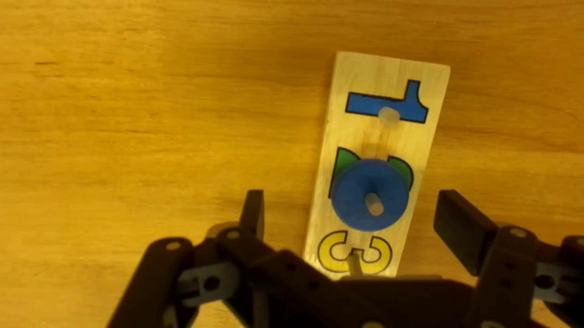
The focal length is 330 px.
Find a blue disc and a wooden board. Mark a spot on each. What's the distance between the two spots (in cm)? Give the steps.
Blue disc: pixel (370, 176), depth ≈ 17.0 cm
Wooden board: pixel (367, 74), depth ≈ 16.4 cm
Difference in the image plane ≈ 5.1 cm
Depth difference = 17.0 − 16.4 = 0.6 cm
Total distance = √(difference in the image plane² + depth difference²) = √(5.1² + 0.6²) = 5.1 cm
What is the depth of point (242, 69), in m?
0.17
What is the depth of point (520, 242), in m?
0.11
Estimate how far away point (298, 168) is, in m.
0.18
